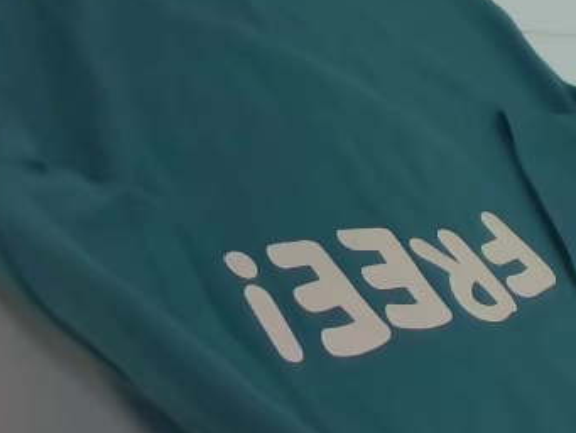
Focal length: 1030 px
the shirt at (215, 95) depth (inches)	18
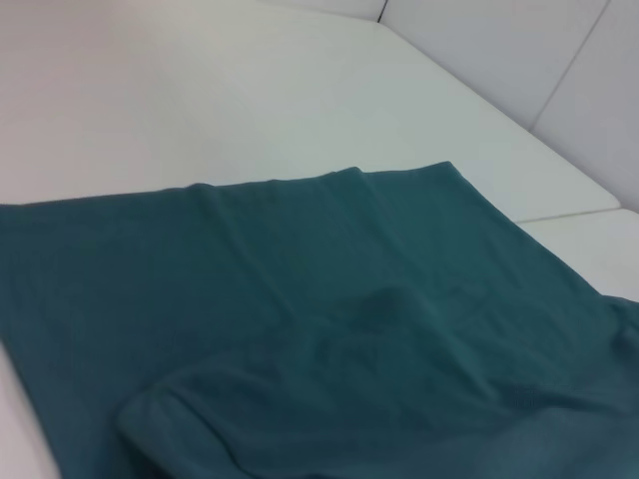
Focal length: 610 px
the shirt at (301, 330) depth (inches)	17
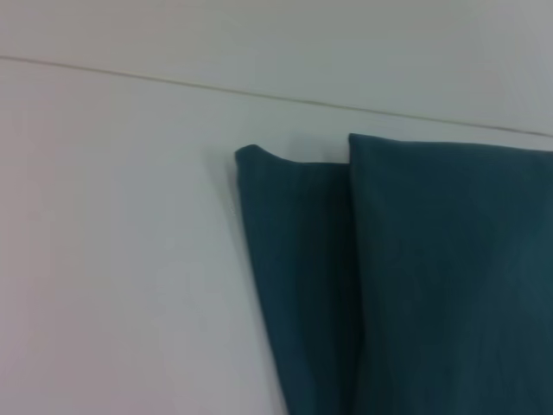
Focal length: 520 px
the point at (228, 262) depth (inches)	9
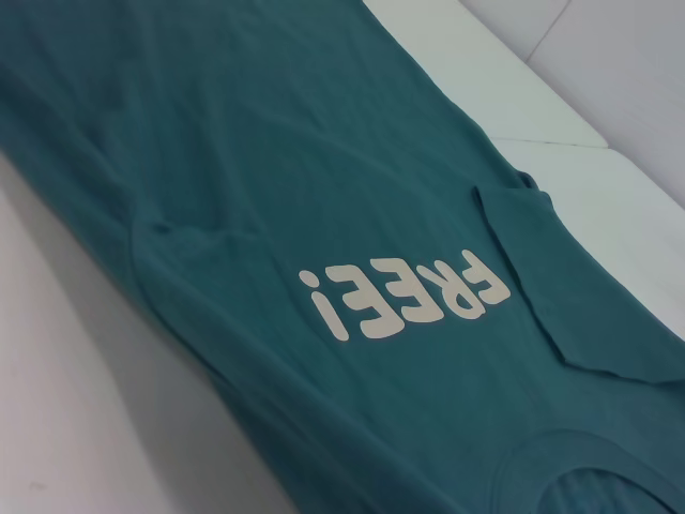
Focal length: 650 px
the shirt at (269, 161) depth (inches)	17
